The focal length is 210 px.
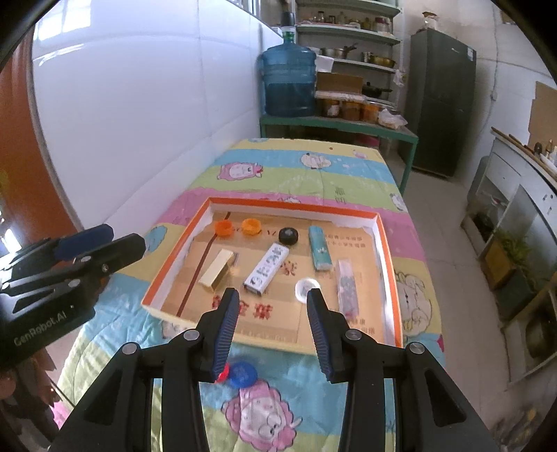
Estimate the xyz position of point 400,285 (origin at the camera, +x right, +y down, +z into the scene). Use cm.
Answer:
(17.8, 6.7, 26.2)

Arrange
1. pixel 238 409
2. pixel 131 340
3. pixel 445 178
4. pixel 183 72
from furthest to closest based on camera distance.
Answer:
pixel 445 178, pixel 183 72, pixel 131 340, pixel 238 409

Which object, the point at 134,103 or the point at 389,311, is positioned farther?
the point at 134,103

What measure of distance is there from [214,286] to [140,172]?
26.0 cm

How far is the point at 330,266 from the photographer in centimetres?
27.8

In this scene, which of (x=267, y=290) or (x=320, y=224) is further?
(x=320, y=224)

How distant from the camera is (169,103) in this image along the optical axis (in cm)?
35.0

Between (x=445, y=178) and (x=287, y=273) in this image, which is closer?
(x=287, y=273)

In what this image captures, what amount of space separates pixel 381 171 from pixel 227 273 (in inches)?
18.96

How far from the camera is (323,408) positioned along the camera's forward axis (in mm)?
160

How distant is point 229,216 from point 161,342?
0.794 feet

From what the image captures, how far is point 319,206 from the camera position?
0.34m

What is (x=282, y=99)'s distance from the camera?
35.76 inches

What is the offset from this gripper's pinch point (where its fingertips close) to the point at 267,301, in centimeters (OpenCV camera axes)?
(-1.1, 4.2, 12.5)

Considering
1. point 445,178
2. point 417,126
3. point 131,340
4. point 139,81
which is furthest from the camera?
point 445,178

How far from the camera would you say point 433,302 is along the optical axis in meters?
0.24

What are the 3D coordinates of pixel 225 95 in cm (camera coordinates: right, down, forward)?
(-16.2, -46.7, 57.9)

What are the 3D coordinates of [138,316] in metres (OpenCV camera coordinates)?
(-0.186, 0.107, 0.234)

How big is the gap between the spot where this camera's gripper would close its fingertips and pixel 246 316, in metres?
0.13

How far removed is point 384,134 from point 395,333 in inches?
38.61

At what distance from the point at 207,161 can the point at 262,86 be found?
66.9 centimetres

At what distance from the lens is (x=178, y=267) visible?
0.29 metres

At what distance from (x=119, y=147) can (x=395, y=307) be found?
0.46 m

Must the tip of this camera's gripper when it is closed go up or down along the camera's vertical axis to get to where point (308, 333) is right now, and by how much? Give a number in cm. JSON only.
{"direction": "down", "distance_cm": 7.1}

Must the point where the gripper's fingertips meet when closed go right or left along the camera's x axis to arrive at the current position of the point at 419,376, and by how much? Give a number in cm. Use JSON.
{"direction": "right", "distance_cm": 4.8}

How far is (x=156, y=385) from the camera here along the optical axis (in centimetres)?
17.1

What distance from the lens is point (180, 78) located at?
35.4 cm
